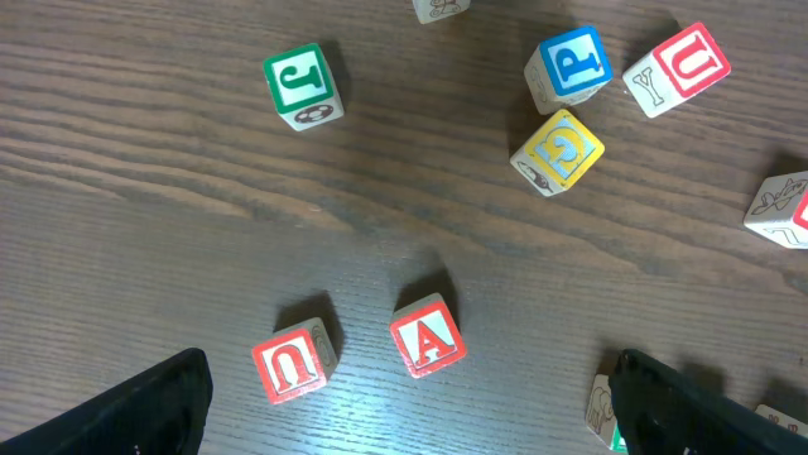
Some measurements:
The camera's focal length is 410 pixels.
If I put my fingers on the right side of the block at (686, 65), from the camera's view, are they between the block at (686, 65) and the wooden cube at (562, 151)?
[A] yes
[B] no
[B]
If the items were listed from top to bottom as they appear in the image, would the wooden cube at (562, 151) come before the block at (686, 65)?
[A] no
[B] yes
[A]
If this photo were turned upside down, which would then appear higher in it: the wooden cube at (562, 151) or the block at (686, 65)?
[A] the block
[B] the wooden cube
[B]
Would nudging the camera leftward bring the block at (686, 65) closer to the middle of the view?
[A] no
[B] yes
[A]
